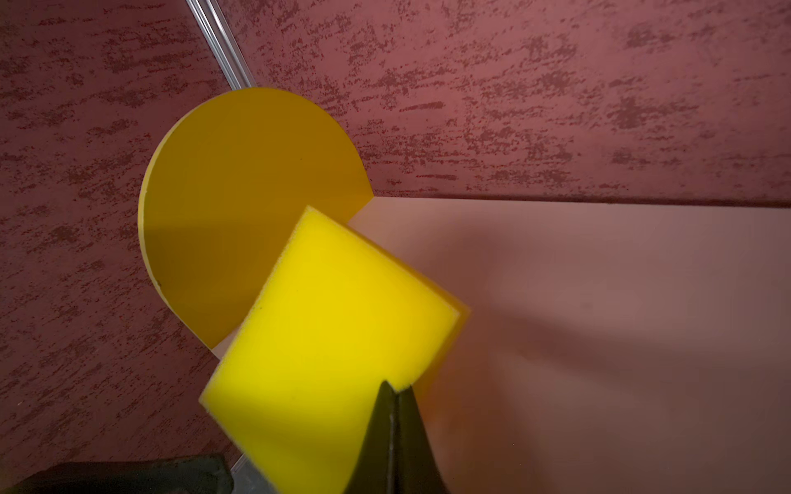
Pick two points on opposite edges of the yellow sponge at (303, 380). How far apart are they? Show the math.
Real size ≈ 8.5 cm
Edge pixels: (250, 459), (390, 256)
Size in pixels = √((390 - 250)² + (459 - 256)²) = 247 px
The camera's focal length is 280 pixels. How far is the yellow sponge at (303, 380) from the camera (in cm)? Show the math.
Depth = focal length · real size / size in pixels = 280 · 8.5 / 247 = 9.6 cm
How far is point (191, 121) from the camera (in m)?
0.17
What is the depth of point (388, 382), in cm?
8.9
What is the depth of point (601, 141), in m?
0.25
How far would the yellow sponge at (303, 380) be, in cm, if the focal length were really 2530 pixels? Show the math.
Depth = focal length · real size / size in pixels = 2530 · 8.5 / 247 = 87.1 cm
